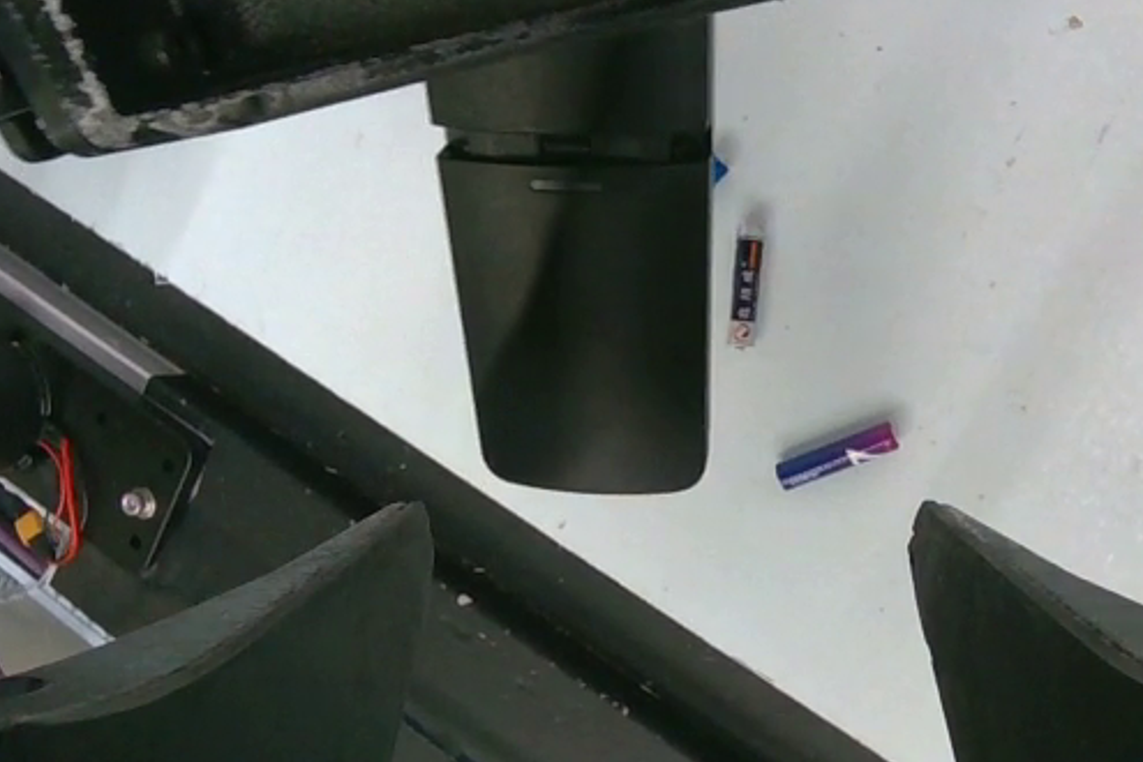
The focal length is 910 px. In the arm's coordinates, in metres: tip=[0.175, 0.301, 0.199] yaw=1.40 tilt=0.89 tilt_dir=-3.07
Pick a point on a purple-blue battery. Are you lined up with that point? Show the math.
Purple-blue battery: at (867, 444)
Going straight down, the gripper lands at: (820, 452)
Gap right in the picture ~ 0.016 m
Gap up in the picture ~ 0.003 m
Picture right, in the arm's axes = (cos(yaw), sin(yaw)) = (cos(1.40), sin(1.40)) = (0.170, 0.985)
Picture up, in the arm's axes = (-sin(yaw), cos(yaw)) = (-0.985, 0.170)
Move = gap right * picture right + gap up * picture up = 0.016 * (0.170, 0.985) + 0.003 * (-0.985, 0.170) = (0.000, 0.016) m
Target = tip + move = (0.175, 0.301) + (0.000, 0.016) = (0.175, 0.317) m
Length of the move = sqrt(0.000**2 + 0.016**2) = 0.016 m
Lined up (within 0.02 m)? 0.016 < 0.02, so yes
